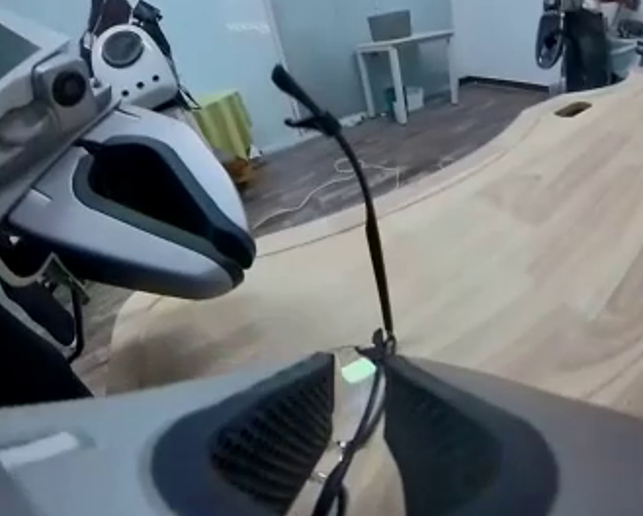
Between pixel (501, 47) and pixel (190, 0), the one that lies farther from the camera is pixel (501, 47).
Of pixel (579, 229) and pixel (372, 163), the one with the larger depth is pixel (372, 163).
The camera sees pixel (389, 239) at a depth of 0.25 metres.
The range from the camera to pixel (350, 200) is 1.83 metres.
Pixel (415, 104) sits 2.76 metres from the camera.
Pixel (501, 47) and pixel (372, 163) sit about 2.21 metres from each other.
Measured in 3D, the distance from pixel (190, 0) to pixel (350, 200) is 2.06 metres.
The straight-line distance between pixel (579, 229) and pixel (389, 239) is 0.16 metres.
